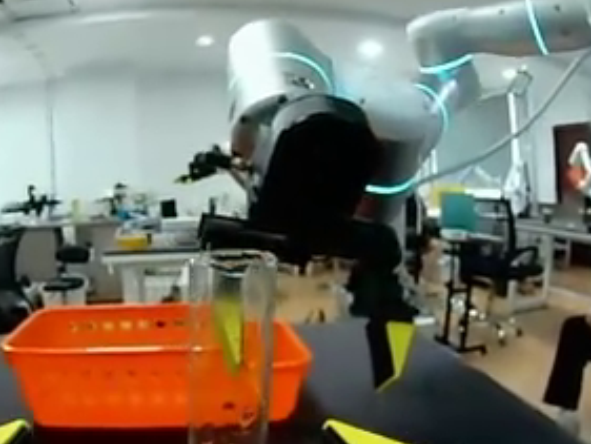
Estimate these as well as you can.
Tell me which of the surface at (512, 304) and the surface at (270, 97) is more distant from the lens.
The surface at (512, 304) is further away.
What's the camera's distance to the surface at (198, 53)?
Somewhere near 4.60 metres.
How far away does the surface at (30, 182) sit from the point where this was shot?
It's 4.52 metres away.
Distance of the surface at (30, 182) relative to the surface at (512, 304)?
I get 5.18 metres.
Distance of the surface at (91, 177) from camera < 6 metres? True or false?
true
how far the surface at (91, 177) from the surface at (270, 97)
It's about 4.93 metres.
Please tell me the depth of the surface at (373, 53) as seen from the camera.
Maybe 4.83 metres.
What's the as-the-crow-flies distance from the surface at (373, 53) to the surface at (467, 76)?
4.53 metres
